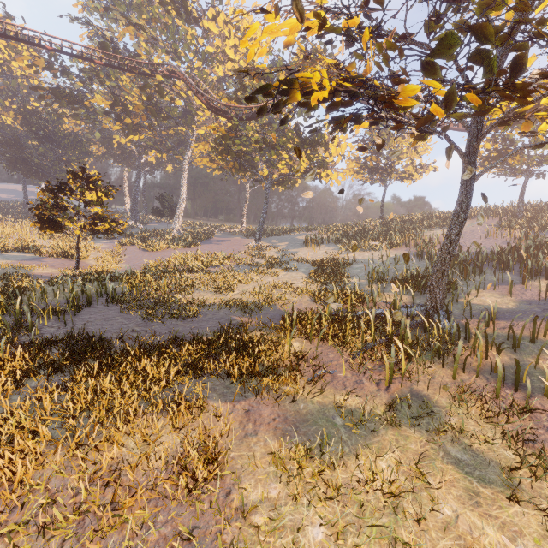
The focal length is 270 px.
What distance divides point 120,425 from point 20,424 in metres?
2.17

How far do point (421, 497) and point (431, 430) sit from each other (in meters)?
1.51

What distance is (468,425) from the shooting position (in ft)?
18.0

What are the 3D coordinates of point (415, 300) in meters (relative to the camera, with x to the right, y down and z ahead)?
(6.24, 1.19, 12.07)

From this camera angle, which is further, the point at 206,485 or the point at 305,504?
the point at 206,485

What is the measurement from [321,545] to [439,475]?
2.31 meters

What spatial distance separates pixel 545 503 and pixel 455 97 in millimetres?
6091

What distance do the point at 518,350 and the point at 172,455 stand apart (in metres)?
9.34

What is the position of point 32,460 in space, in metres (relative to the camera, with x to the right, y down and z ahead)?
(-4.19, 3.24, 4.76)

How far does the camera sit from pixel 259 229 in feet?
105

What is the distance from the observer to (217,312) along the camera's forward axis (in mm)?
12086

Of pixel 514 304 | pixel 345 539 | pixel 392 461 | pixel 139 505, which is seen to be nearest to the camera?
pixel 345 539

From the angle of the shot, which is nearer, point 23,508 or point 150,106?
point 23,508

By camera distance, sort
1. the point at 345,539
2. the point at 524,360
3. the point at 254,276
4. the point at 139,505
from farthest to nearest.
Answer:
1. the point at 254,276
2. the point at 524,360
3. the point at 139,505
4. the point at 345,539

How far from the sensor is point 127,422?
587 cm

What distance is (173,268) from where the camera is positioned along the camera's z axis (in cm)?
1994

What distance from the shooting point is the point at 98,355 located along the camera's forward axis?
8.34 metres

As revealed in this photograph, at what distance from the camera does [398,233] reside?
24.8 metres

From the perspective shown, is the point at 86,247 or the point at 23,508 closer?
the point at 23,508

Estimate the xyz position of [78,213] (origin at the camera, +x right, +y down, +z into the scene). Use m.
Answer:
(-14.36, -4.43, 20.11)

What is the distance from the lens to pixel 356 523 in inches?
154

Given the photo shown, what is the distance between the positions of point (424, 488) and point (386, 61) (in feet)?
22.7

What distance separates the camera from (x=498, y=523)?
3844 millimetres
